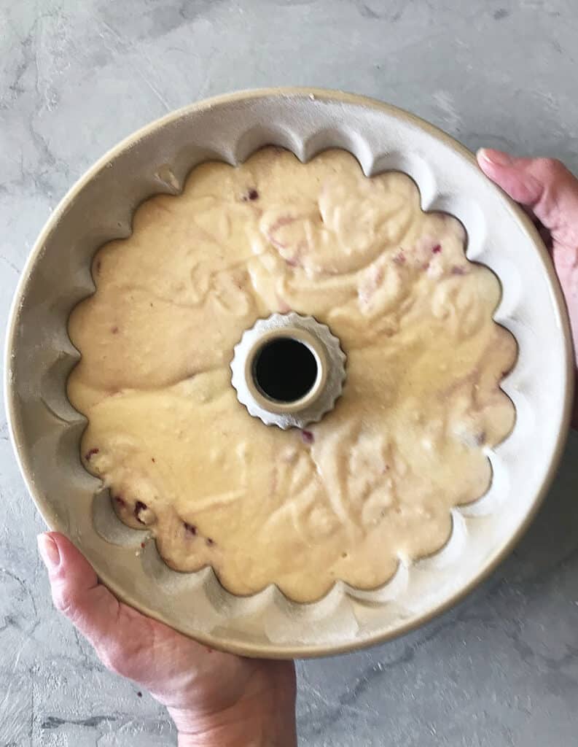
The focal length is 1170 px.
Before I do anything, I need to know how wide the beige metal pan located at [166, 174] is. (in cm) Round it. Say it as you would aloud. Twenty-five centimetres.
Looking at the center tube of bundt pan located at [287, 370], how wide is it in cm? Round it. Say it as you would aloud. Five centimetres.
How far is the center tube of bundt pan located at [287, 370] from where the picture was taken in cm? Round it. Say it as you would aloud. Fifty-nine centimetres.
